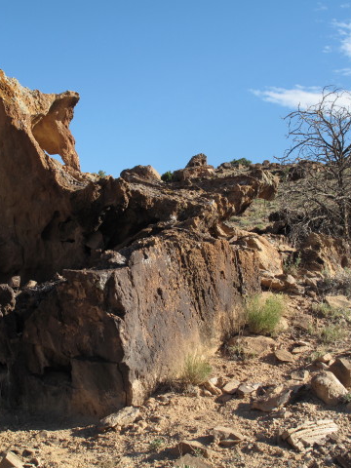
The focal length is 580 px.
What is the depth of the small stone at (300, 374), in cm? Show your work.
Edges: (289, 376), (309, 375)
Real size ≈ 19.4 cm
Apparent size = √((309 − 289)² + (376 − 375)²) = 20 px
Distance from the camera = focal length × real size / apparent size = 580 × 19.4 / 20 = 562.6 cm
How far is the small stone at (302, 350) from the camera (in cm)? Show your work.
Edges: (291, 351), (311, 348)
Real size ≈ 22.4 cm
Apparent size = √((311 − 291)² + (351 − 348)²) = 20 px
Distance from the camera = focal length × real size / apparent size = 580 × 22.4 / 20 = 649.6 cm
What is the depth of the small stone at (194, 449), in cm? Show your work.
Edges: (174, 450), (215, 454)
Real size ≈ 29.6 cm
Apparent size = √((215 − 174)² + (454 − 450)²) = 41 px
Distance from the camera = focal length × real size / apparent size = 580 × 29.6 / 41 = 418.7 cm
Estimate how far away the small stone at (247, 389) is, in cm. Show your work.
Edges: (237, 388), (258, 388)
Real size ≈ 19.7 cm
Apparent size = 258 − 237 = 21 px
Distance from the camera = focal length × real size / apparent size = 580 × 19.7 / 21 = 544.1 cm
